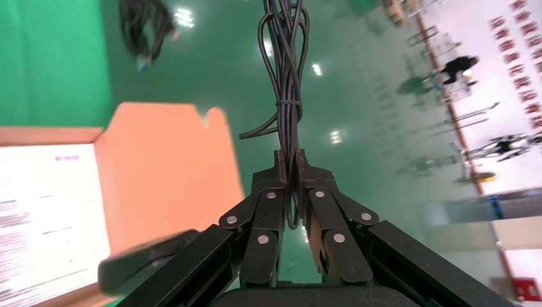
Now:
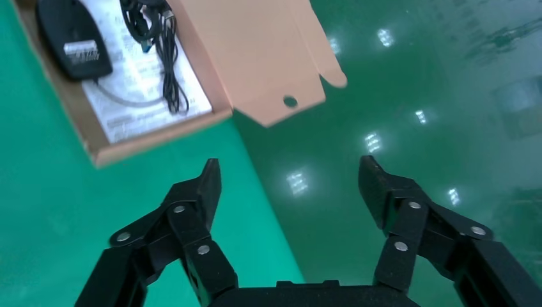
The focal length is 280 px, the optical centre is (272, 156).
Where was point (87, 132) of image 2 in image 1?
out of view
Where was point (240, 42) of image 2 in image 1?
[153, 217]
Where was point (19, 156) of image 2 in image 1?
out of view
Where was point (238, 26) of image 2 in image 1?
[156, 201]
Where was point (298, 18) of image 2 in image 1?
[219, 190]
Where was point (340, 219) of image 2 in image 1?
out of view
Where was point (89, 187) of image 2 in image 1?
out of view
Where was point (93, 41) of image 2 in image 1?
out of view
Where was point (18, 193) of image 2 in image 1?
out of view
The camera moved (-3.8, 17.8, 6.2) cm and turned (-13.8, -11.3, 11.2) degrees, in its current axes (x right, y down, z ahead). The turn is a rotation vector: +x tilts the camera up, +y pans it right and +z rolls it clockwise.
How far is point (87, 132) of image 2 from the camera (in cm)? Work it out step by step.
Same point in image 1: out of view, so can't triangulate
Depth by eye ≈ 33.0 cm
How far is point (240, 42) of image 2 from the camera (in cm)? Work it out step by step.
Same point in image 1: (153, 217)
Lens distortion: small
Corrected for the turn = (153, 217) rotated by (13.8, 11.3, -11.2) degrees = (223, 162)
Parallax in y = 162 - 42 = 120 px
Pixels from centre = 162 - 156 = 6 px
Depth = (focal length × move down - pixels from centre × move ahead) / parallax = (280 × 17.8 - 6 × 6.2) / 120 = (4984 - 37.2) / 120 = 4946.8 / 120 = 41.2 cm
